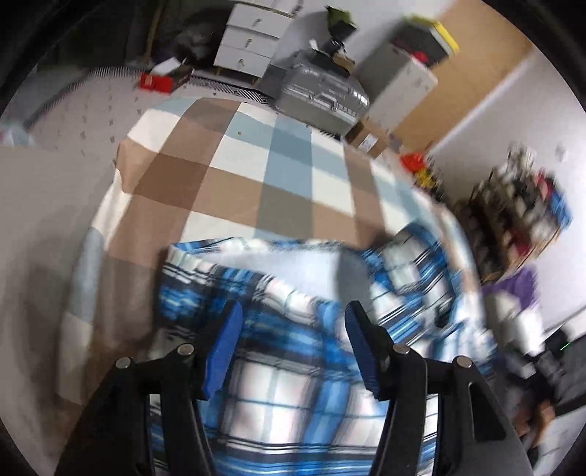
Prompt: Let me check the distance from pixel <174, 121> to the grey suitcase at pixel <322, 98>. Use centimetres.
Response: ~104.0 cm.

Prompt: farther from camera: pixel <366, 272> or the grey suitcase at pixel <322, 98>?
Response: The grey suitcase at pixel <322, 98>.

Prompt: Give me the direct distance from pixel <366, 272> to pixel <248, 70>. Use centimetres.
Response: ~138.8 cm.

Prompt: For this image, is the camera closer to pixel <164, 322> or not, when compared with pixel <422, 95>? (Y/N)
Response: Y.

